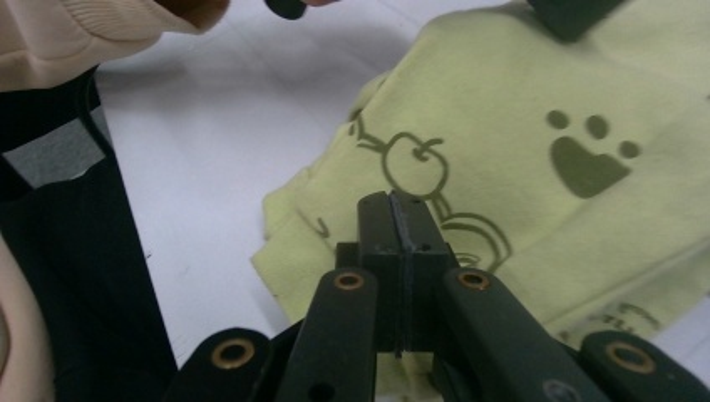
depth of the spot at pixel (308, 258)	10.6cm
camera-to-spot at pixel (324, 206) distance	11.1cm
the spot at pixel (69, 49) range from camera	20.8cm
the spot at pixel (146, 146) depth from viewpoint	22.0cm
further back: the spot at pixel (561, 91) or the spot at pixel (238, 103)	the spot at pixel (238, 103)
